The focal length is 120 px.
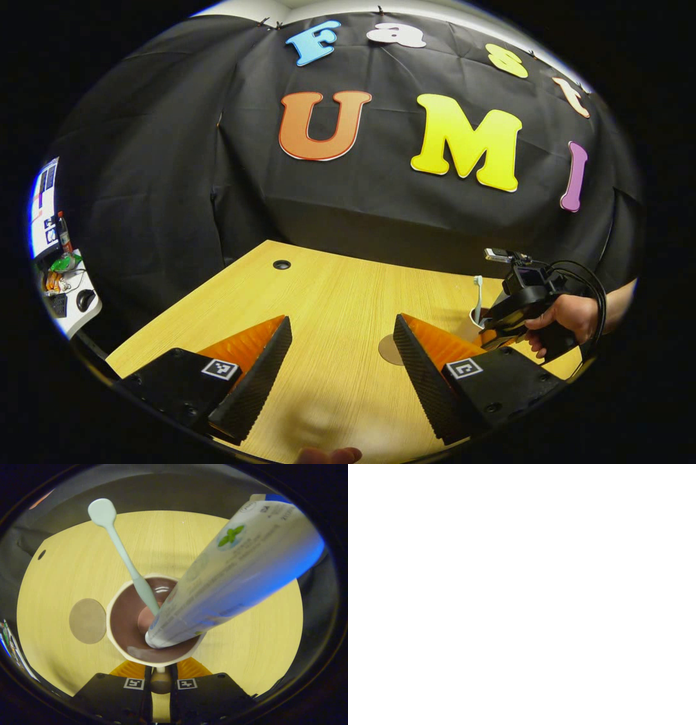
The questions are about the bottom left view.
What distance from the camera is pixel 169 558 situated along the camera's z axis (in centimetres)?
20.4

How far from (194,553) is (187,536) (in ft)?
0.18

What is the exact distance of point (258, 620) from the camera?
0.576 feet

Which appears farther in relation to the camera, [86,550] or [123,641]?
[86,550]

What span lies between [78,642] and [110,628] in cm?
15.7

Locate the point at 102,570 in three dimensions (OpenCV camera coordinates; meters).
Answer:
(-0.135, -0.053, 0.187)

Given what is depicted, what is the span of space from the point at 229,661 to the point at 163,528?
1.096 feet

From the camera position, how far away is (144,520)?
0.24 metres

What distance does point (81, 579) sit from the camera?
177 mm

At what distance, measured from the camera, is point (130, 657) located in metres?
0.07

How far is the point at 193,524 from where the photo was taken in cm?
24.3

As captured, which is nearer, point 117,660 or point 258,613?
point 117,660

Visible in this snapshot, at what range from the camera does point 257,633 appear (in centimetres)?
16.8

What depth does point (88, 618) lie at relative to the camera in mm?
158

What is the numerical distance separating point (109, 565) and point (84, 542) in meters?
0.14

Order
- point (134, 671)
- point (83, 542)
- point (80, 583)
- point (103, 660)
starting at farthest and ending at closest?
1. point (83, 542)
2. point (80, 583)
3. point (103, 660)
4. point (134, 671)

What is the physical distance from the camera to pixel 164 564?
201mm

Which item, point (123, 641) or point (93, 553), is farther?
point (93, 553)

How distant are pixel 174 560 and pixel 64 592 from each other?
0.810 feet

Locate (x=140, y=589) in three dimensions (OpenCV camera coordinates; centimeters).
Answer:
(-2.7, -0.5, 8.9)

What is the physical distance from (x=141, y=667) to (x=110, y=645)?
0.324ft

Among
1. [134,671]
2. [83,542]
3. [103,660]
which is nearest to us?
[134,671]

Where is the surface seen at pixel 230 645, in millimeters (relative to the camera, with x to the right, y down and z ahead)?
(96, 93, 158)
